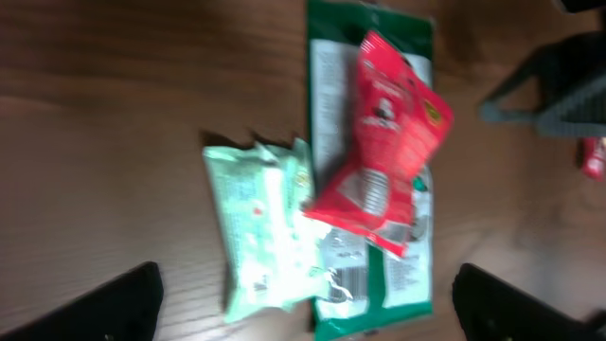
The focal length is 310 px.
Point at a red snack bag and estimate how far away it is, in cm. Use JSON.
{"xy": [402, 116], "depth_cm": 23.1}
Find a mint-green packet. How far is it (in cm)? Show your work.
Position in the image: (259, 175)
Opposite edges: (258, 143), (279, 307)
Size in the image = sqrt((279 - 258)^2 + (307 - 143)^2) = 165 px
Real size: about 12.9 cm
Depth = focal length * real size / size in the image = 310 * 12.9 / 165 = 24.2 cm
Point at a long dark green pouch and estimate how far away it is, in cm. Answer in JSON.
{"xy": [380, 295], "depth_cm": 28.2}
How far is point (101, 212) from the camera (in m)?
0.203
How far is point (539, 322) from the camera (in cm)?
6.1
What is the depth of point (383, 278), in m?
0.282
